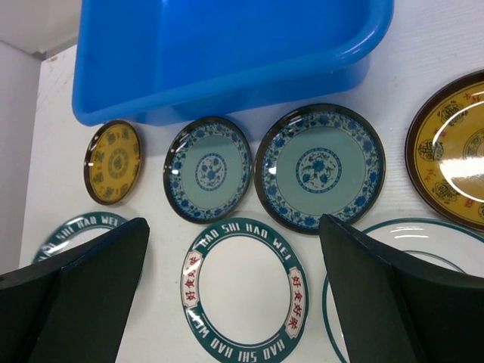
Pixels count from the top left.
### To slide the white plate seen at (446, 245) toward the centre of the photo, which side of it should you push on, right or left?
right

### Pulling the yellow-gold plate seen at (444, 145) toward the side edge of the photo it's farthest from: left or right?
left

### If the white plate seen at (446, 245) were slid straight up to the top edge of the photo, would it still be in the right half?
yes

